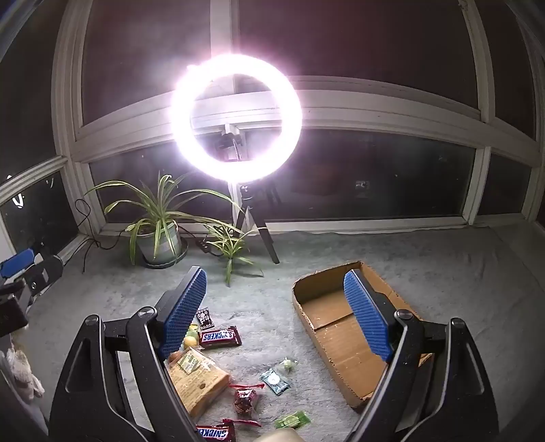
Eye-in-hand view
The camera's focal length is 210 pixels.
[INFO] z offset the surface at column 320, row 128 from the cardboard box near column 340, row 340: 19 centimeters
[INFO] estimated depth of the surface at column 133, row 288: 44 centimeters
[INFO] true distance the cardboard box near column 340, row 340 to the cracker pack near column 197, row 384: 25 centimeters
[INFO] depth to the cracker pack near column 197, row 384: 22 centimeters
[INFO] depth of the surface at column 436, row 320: 30 centimeters
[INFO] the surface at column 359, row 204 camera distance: 63 centimeters
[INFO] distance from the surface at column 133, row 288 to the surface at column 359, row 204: 70 centimeters
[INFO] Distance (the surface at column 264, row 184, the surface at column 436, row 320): 58 centimeters
